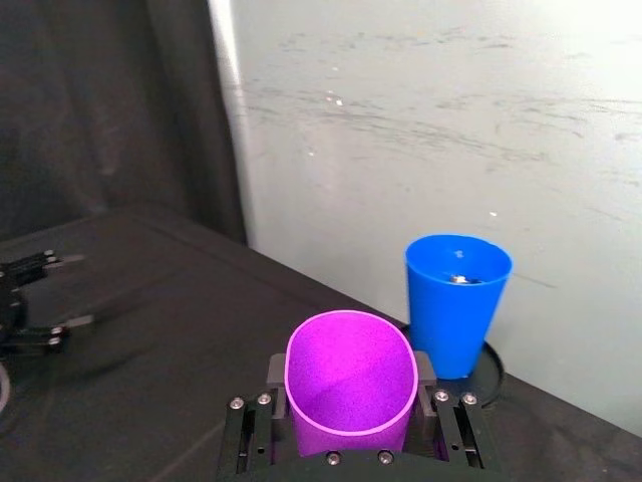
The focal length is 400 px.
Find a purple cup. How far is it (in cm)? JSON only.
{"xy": [351, 388], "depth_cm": 17.3}
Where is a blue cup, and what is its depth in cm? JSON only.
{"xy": [456, 301], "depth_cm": 22.0}
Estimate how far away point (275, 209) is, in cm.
102.3
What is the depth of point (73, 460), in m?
0.319
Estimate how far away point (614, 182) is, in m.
0.476
